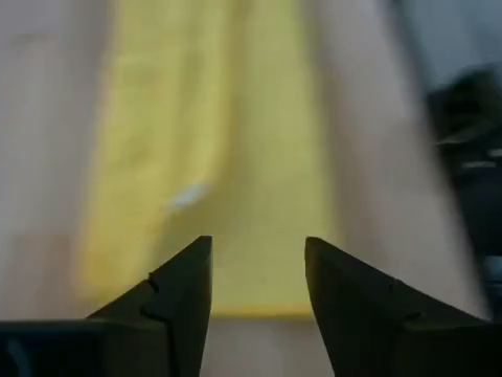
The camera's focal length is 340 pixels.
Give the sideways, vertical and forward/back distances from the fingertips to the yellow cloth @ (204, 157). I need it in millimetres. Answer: left by 25; up by 5; forward by 101
